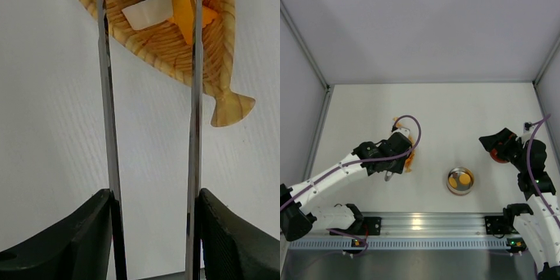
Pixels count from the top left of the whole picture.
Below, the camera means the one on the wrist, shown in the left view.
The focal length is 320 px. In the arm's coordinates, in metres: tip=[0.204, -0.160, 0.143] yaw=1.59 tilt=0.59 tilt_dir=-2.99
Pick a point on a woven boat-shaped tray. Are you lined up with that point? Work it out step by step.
Woven boat-shaped tray: at (164, 45)
Spot straight below the gripper: (169, 134)
Error right in the picture ≈ -0.003 m
Error up in the picture ≈ 0.072 m
Picture right, in the arm's axes = (cos(yaw), sin(yaw)) = (cos(1.59), sin(1.59)) = (-0.019, 1.000)
Picture up, in the arm's axes = (-sin(yaw), cos(yaw)) = (-1.000, -0.019)
Move = error right * picture right + error up * picture up = -0.003 * (-0.019, 1.000) + 0.072 * (-1.000, -0.019) = (-0.072, -0.004) m
Target = tip + move = (0.204, -0.160) + (-0.072, -0.004) = (0.132, -0.164) m
Distance to move = sqrt((-0.072)^2 + (-0.004)^2) = 0.072 m
Lined up (within 0.02 m)? 0.072 >= 0.02, so no
